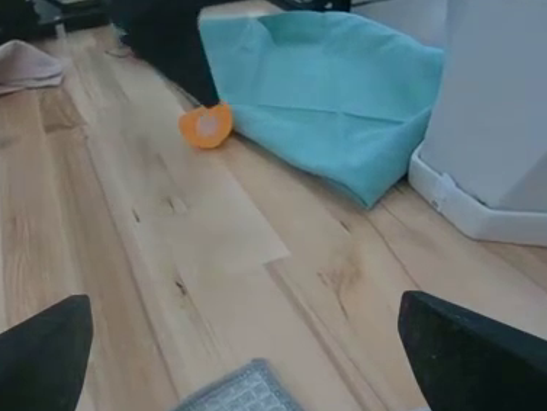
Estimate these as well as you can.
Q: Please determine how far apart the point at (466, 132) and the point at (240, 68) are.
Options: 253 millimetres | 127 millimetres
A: 253 millimetres
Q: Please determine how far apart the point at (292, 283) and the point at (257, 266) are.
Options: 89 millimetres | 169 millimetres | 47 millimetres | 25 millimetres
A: 25 millimetres
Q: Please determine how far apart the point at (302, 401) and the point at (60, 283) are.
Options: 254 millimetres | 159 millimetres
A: 159 millimetres
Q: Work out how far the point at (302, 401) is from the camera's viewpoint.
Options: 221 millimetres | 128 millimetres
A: 221 millimetres
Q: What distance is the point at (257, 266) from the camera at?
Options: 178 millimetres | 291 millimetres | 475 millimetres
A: 291 millimetres
